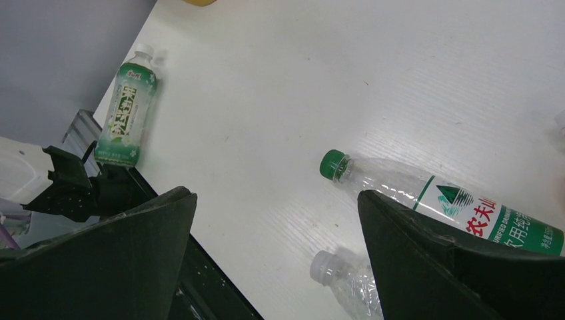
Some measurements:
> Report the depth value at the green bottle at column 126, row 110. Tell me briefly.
48.2cm, roughly.
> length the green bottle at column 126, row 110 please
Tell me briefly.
It's 21.2cm long.
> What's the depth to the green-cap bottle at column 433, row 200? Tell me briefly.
Its depth is about 23.0cm.
